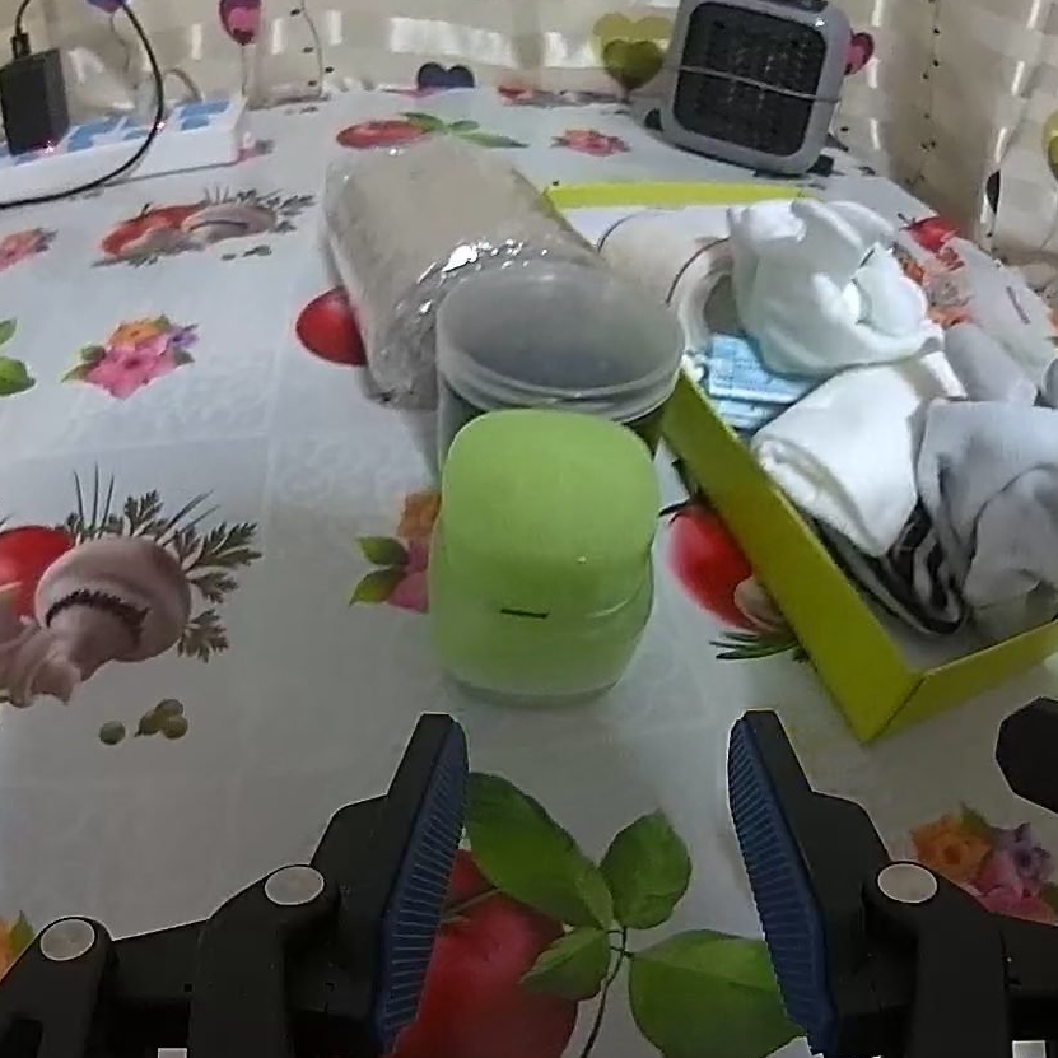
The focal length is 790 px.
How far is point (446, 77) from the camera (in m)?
0.55
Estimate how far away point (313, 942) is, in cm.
7.1
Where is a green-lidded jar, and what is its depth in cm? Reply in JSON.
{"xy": [546, 514], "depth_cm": 16.3}
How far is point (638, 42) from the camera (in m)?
0.56
